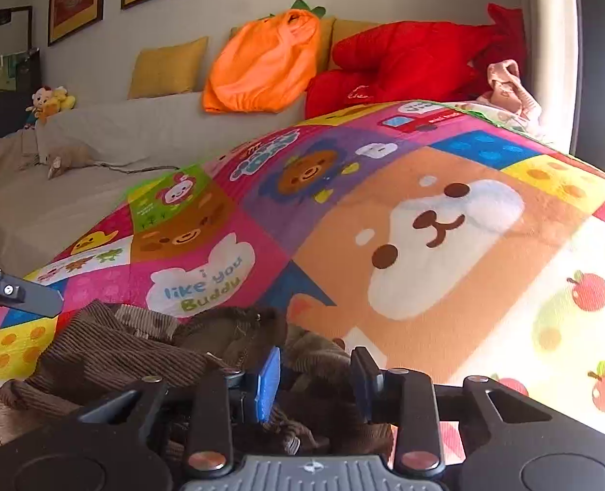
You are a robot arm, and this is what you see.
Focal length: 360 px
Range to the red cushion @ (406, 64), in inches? Measured from the camera, the red cushion @ (406, 64) is 26.7 inches away.
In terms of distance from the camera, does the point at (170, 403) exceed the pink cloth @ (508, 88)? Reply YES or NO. NO.
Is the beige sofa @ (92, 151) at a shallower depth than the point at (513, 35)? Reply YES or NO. NO.
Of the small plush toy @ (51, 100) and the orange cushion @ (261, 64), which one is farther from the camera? Of the pair the orange cushion @ (261, 64) and the small plush toy @ (51, 100), the one farther out is the small plush toy.
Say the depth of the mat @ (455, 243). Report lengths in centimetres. The camera sees the mat @ (455, 243) at a depth of 24.4 centimetres.
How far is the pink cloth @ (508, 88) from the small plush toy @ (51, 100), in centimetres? The direct distance between the pink cloth @ (508, 88) and the small plush toy @ (51, 100) works out to 230.7 centimetres.
